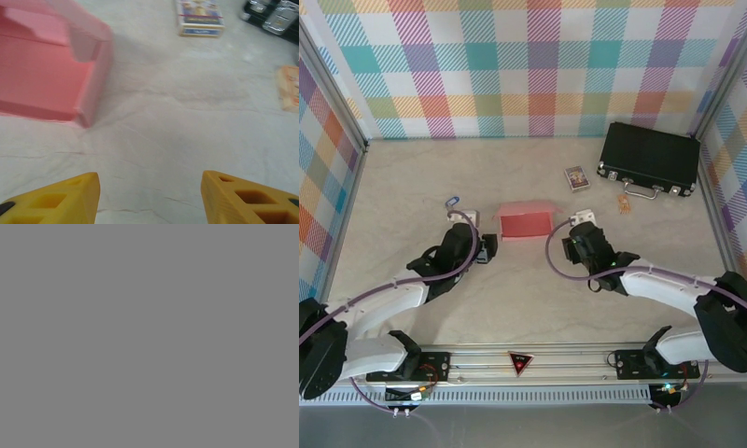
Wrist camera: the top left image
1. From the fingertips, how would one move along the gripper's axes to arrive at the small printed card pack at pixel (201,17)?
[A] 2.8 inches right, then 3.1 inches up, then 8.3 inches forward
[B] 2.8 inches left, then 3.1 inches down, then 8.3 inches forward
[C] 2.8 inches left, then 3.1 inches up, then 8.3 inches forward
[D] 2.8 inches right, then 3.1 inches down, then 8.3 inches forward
A
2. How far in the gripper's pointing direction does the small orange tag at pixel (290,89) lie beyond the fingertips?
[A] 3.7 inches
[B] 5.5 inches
B
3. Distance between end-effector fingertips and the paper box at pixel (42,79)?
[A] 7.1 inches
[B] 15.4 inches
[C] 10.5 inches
A
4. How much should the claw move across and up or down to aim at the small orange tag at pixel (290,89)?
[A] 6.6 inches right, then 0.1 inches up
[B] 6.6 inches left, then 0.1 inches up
A
